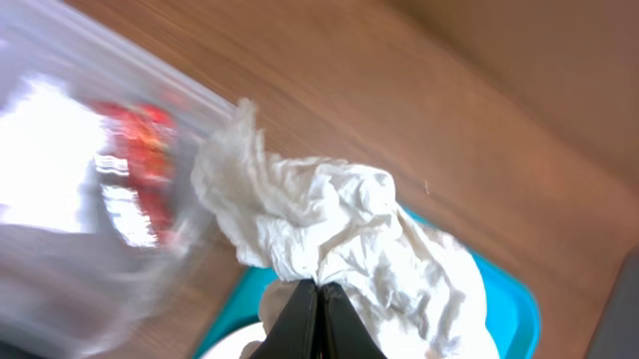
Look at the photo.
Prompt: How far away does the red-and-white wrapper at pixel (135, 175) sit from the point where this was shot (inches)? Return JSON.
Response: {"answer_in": 10.8}

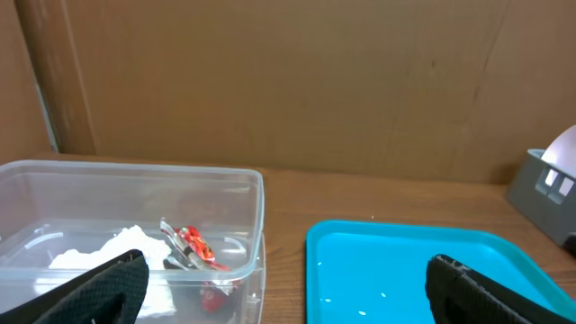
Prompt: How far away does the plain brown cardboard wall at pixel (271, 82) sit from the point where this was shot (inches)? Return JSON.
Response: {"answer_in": 22.4}

